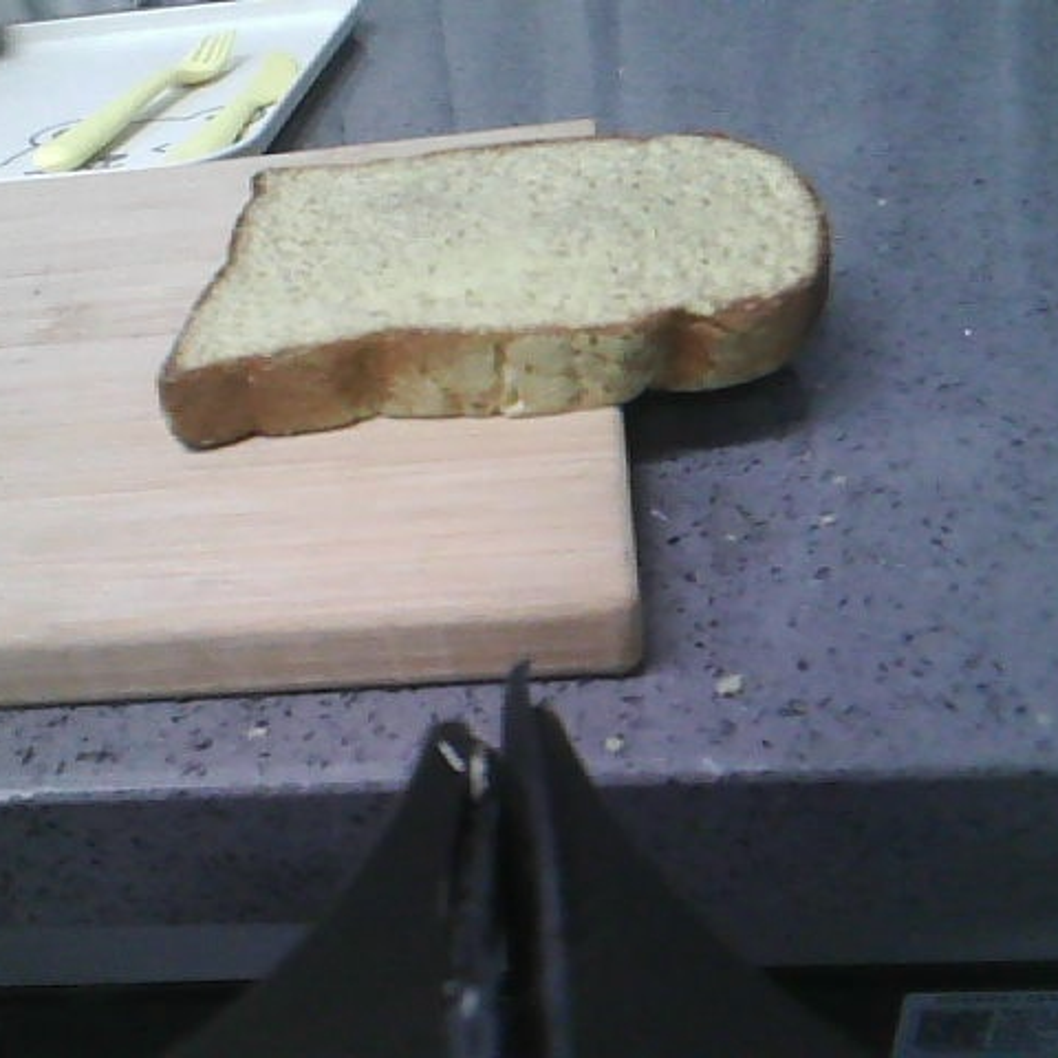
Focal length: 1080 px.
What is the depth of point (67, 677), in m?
0.189
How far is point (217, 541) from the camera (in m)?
0.201
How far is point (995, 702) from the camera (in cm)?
17.1
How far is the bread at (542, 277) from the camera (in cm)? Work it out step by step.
True span ≈ 13.8 cm
Edges: (193, 312), (827, 250)
Span in pixels = √((827 − 193)² + (312 − 250)²) = 637 px
Depth = focal length × true span / span in pixels = 1080 × 13.8 / 637 = 23.4 cm
